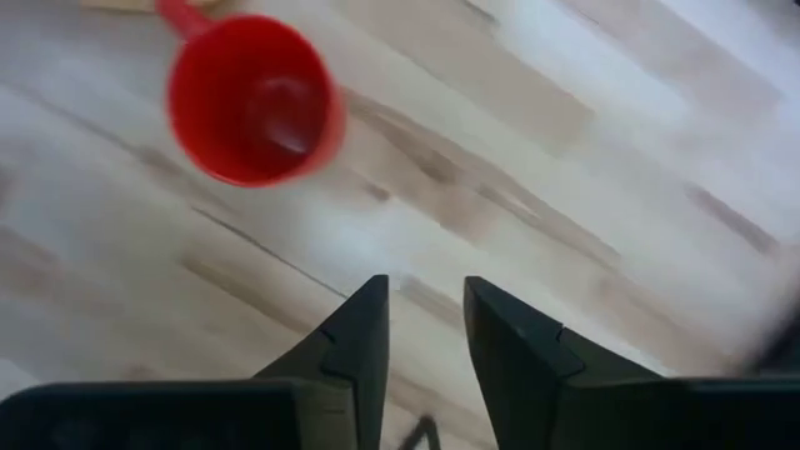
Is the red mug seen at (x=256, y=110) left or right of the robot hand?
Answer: left
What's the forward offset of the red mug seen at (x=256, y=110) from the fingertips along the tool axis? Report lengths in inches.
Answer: 8.0
